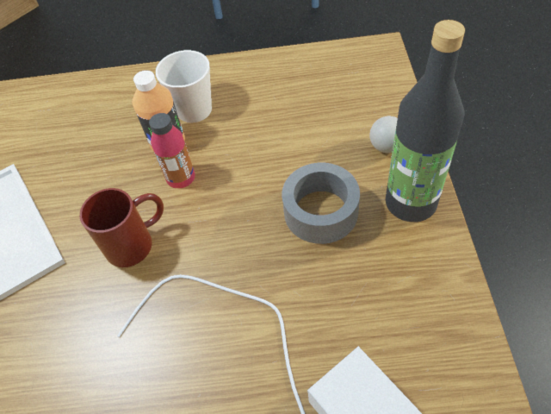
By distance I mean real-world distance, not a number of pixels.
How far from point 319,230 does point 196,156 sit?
10.33 inches

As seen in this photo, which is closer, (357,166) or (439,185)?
(439,185)

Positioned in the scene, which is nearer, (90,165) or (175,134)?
(175,134)

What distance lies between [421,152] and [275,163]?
27.1 centimetres

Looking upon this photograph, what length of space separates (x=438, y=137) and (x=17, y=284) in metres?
0.60

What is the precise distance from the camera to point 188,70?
2.965ft

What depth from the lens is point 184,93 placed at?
844 mm

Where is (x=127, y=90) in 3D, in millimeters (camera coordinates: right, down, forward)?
(-270, -212, 973)

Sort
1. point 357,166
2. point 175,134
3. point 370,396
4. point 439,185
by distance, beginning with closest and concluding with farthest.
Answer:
point 370,396, point 439,185, point 175,134, point 357,166

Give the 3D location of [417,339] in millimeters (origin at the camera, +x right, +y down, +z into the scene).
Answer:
(179, 166, 668)

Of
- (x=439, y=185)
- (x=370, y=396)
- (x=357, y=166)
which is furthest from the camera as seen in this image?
(x=357, y=166)

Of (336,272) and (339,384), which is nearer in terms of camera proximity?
(339,384)

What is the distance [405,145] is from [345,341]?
25.6 cm

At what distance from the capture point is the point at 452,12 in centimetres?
199.5

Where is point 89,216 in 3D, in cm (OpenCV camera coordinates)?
(-25.4, 1.2, 72.6)

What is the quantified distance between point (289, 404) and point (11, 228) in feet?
1.64

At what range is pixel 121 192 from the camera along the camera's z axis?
72.0 centimetres

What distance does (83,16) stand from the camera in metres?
2.17

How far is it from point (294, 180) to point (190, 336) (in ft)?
0.85

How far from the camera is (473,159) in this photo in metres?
1.60

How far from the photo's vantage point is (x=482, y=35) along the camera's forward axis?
1.91 meters

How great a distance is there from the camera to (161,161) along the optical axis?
2.577ft

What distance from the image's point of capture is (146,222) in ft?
2.53
